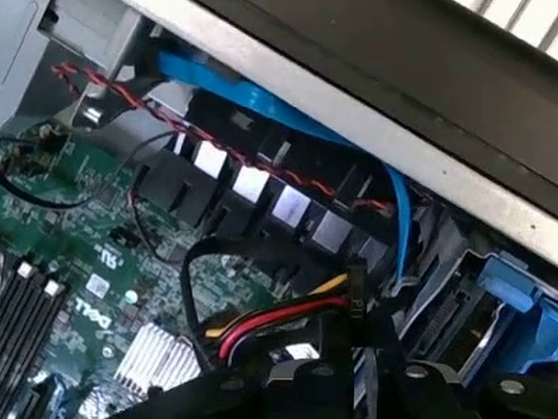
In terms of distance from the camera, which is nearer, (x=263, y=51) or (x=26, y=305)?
(x=263, y=51)

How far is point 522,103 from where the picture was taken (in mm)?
144

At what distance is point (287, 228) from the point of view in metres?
0.244

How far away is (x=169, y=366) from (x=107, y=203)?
10.7 centimetres

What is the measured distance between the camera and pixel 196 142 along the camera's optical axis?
24.5 cm

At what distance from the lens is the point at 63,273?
36.2cm

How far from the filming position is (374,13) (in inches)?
5.83

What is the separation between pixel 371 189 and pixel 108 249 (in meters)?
0.195

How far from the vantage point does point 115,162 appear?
34.3cm

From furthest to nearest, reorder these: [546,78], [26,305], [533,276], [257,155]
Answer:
[26,305], [257,155], [533,276], [546,78]

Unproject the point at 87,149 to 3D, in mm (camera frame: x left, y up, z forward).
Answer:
(117, 37, 346)

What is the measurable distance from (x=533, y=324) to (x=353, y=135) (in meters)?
0.102

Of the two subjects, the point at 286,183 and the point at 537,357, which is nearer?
the point at 537,357

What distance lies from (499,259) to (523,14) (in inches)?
7.77

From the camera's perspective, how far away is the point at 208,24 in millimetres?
160

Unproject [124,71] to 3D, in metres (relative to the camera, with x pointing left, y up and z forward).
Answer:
(0.054, 0.049, 0.197)

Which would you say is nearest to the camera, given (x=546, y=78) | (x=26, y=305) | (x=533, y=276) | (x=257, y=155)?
(x=546, y=78)

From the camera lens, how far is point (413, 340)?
187 mm

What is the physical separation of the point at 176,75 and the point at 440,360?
128 millimetres

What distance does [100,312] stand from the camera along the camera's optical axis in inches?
14.19

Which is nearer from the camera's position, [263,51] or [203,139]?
[263,51]

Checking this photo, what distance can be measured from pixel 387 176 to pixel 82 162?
0.684ft

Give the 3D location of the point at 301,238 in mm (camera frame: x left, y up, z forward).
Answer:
(-10, -12, 245)
